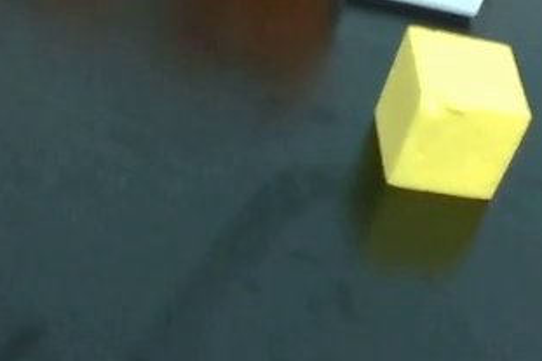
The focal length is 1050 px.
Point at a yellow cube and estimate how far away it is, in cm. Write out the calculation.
Position in the image: (452, 108)
Edges: (437, 192), (469, 37)
Apparent span = sqrt((469 - 437)**2 + (192 - 37)**2) = 158 px
Physical span ~ 5.1 cm
Depth = focal length * physical span / apparent span = 1050 * 5.1 / 158 = 33.9 cm
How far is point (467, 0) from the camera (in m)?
0.415
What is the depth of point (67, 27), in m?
0.341
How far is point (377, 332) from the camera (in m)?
0.287
